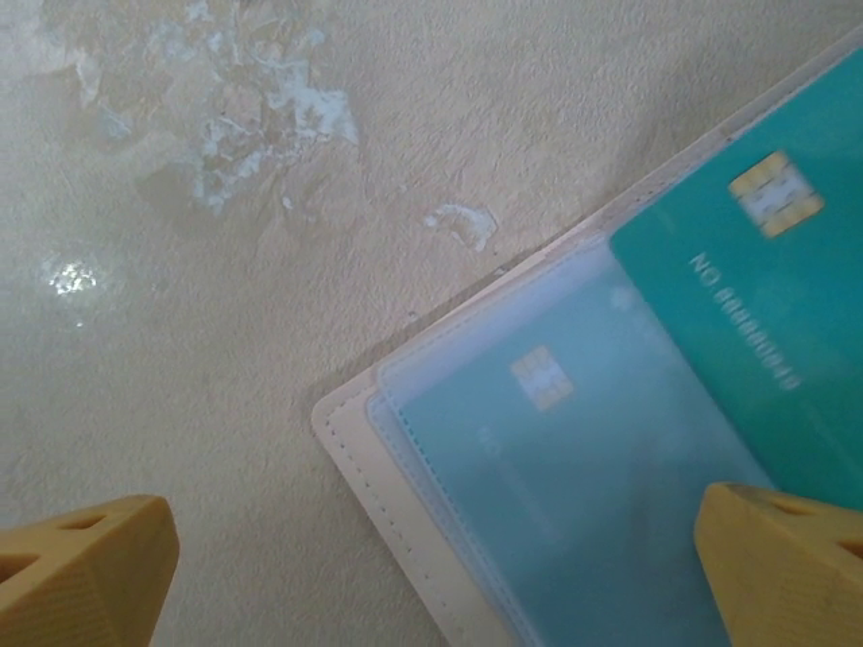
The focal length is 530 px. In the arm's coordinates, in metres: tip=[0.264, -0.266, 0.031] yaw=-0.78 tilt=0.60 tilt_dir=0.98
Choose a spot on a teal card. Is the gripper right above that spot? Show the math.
Teal card: pixel (567, 445)
Where the gripper would land: (438, 498)
Error right in the picture ~ 0.025 m
Error up in the picture ~ 0.010 m
Picture right, in the arm's axes = (cos(yaw), sin(yaw)) = (cos(-0.78), sin(-0.78)) = (0.711, -0.703)
Picture up, in the arm's axes = (-sin(yaw), cos(yaw)) = (0.703, 0.711)
Move = error right * picture right + error up * picture up = 0.025 * (0.711, -0.703) + 0.010 * (0.703, 0.711) = (0.025, -0.010) m
New position = tip + move = (0.264, -0.266) + (0.025, -0.010) = (0.289, -0.276) m
Length of the move = sqrt(0.025**2 + (-0.010)**2) = 0.027 m
Lined up (within 0.02 m)? 0.027 >= 0.02, so no
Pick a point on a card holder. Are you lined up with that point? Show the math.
Card holder: pixel (353, 445)
Where the gripper would land: (438, 498)
Error right in the picture ~ -0.018 m
Error up in the picture ~ 0.010 m
Picture right, in the arm's axes = (cos(yaw), sin(yaw)) = (cos(-0.78), sin(-0.78)) = (0.711, -0.703)
Picture up, in the arm's axes = (-sin(yaw), cos(yaw)) = (0.703, 0.711)
Move = error right * picture right + error up * picture up = -0.018 * (0.711, -0.703) + 0.010 * (0.703, 0.711) = (-0.006, 0.020) m
New position = tip + move = (0.264, -0.266) + (-0.006, 0.020) = (0.258, -0.246) m
Length of the move = sqrt((-0.006)**2 + 0.020**2) = 0.021 m
Lined up (within 0.02 m)? 0.021 >= 0.02, so no
